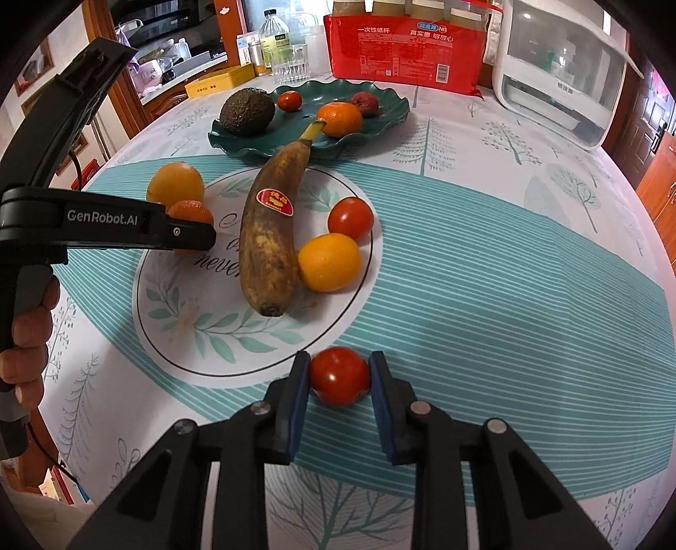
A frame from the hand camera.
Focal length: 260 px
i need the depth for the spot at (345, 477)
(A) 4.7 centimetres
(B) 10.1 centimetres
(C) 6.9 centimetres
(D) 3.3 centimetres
(B)
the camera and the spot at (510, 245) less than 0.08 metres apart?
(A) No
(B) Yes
(A)
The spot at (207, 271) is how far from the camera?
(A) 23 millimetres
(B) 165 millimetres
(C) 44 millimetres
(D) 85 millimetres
(B)
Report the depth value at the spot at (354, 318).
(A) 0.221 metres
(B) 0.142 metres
(B)
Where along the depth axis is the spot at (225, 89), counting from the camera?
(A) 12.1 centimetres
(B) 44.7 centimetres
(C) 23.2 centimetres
(B)
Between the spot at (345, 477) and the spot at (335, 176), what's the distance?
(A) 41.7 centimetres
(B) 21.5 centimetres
(B)
